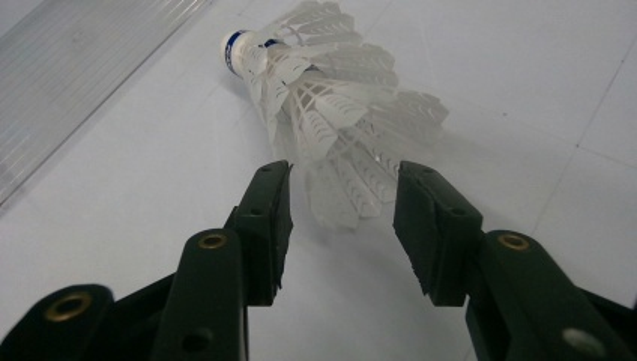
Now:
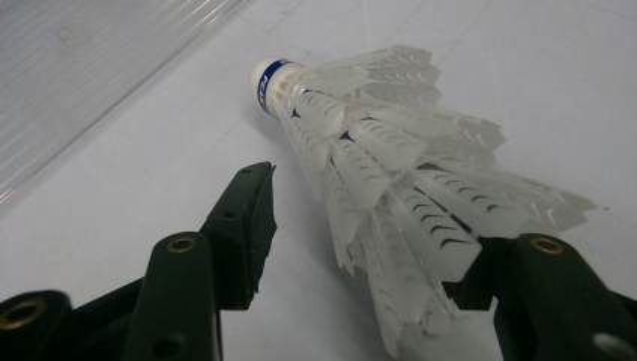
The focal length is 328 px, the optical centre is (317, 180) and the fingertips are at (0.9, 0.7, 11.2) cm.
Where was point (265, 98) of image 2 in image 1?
[231, 62]
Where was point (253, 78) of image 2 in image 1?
[221, 48]
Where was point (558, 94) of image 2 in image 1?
[472, 33]
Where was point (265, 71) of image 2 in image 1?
[228, 41]
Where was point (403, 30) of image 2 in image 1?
out of view
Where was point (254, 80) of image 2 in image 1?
[222, 49]
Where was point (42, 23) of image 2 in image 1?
[59, 29]
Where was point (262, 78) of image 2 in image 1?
[226, 47]
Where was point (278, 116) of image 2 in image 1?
[242, 76]
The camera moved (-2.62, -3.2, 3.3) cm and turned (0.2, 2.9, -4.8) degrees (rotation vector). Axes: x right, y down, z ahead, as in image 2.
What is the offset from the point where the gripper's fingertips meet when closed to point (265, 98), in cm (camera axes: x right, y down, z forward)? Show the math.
Match in image 1: (231, 62)
Lens distortion: small
With the camera's turn undone = (231, 62) rotated by (-0.2, -2.9, 4.8) degrees = (223, 54)
Parallax in y = 54 - 98 = -44 px
Pixels from centre = 54 - 180 = -126 px
Depth = (focal length * move down - pixels from centre * move ahead) / parallax = (328 * (-3.2) - (-126) * 3.3) / (-44) = (-1049.6 - (-415.8)) / (-44) = -633.8 / (-44) = 14.4 cm
Right of the camera = (x - centre x) * depth / focal length = (265 - 317) * 14.4 / 328 = -2.3 cm
Down from the camera = (y - centre y) * depth / focal length = (98 - 180) * 14.4 / 328 = -3.6 cm
Offset = (right, down, depth) - fingertips = (-2.3, -3.6, 14.4) - (0.9, 0.7, 11.2) = (-3.2, -4.3, 3.2) cm
Between the fingers? no
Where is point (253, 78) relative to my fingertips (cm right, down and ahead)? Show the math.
Match in image 1: (221, 48)
Lens distortion: small
With the camera's turn undone = (221, 48) rotated by (-0.2, -2.9, 4.8) degrees = (214, 39)
Parallax in x = 214 - 253 = -39 px
Pixels from centre = 214 - 317 = -103 px
Depth = (focal length * move right - pixels from centre * move ahead) / parallax = (328 * (-2.62) - (-103) * 3.3) / (-39) = (-859.36 - (-339.9)) / (-39) = -519.46 / (-39) = 13.3 cm
Right of the camera = (x - centre x) * depth / focal length = (253 - 317) * 13.3 / 328 = -2.6 cm
Down from the camera = (y - centre y) * depth / focal length = (78 - 180) * 13.3 / 328 = -4.1 cm
Offset = (right, down, depth) - fingertips = (-2.6, -4.1, 13.3) - (0.9, 0.7, 11.2) = (-3.5, -4.8, 2.1) cm
Between the fingers? no
